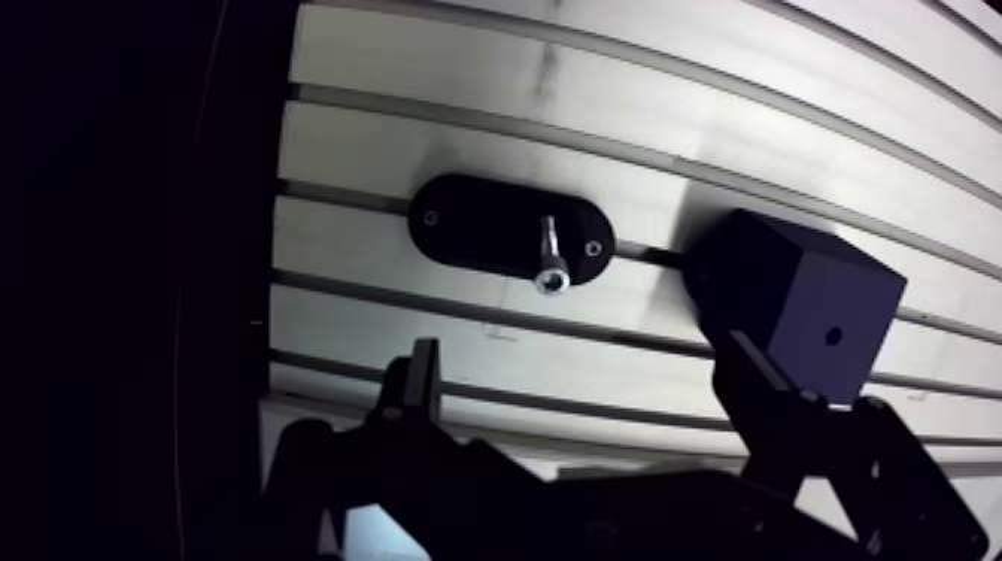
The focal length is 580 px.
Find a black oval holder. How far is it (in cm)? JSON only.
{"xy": [462, 232], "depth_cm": 27.6}
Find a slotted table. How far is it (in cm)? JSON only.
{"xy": [595, 91], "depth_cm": 26.4}
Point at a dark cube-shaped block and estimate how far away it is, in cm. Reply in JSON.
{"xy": [813, 299], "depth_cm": 23.0}
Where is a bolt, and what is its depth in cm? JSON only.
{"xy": [550, 257], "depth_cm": 25.0}
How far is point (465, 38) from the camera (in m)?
0.25
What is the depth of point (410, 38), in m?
0.25
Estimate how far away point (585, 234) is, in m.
0.28
